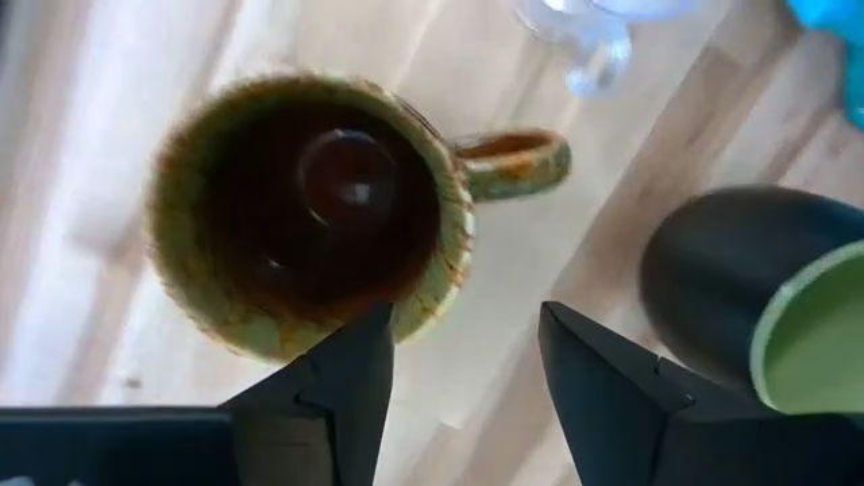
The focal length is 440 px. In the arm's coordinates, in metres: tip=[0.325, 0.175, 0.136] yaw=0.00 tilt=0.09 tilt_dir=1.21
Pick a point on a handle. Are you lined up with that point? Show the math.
Handle: pixel (515, 159)
Going straight down, the gripper lands at: (461, 270)
Offset right in the image ≈ 0.019 m
Offset up in the image ≈ 0.036 m
Image right, in the arm's axes = (cos(yaw), sin(yaw)) = (cos(0.00), sin(0.00)) = (1.000, 0.000)
Image up, in the arm's axes = (-sin(yaw), cos(yaw)) = (0.000, 1.000)
Move = offset right * image right + offset up * image up = 0.019 * (1.000, 0.000) + 0.036 * (0.000, 1.000) = (0.019, 0.036) m
Goal = tip + move = (0.325, 0.175) + (0.019, 0.036) = (0.344, 0.211) m
Length of the move = sqrt(0.019^2 + 0.036^2) = 0.041 m
Lined up (within 0.02 m)? 0.041 >= 0.02, so no
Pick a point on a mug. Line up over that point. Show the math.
Mug: pixel (316, 193)
Going straight down, the gripper lands at: (461, 270)
Offset right in the image ≈ -0.074 m
Offset up in the image ≈ 0.011 m
Image right, in the arm's axes = (cos(yaw), sin(yaw)) = (cos(0.00), sin(0.00)) = (1.000, 0.000)
Image up, in the arm's axes = (-sin(yaw), cos(yaw)) = (0.000, 1.000)
Move = offset right * image right + offset up * image up = -0.074 * (1.000, 0.000) + 0.011 * (0.000, 1.000) = (-0.074, 0.011) m
Goal = tip + move = (0.325, 0.175) + (-0.074, 0.011) = (0.251, 0.186) m
Length of the move = sqrt((-0.074)^2 + 0.011^2) = 0.075 m
Lined up before the move (within 0.02 m)? 0.075 >= 0.02, so no
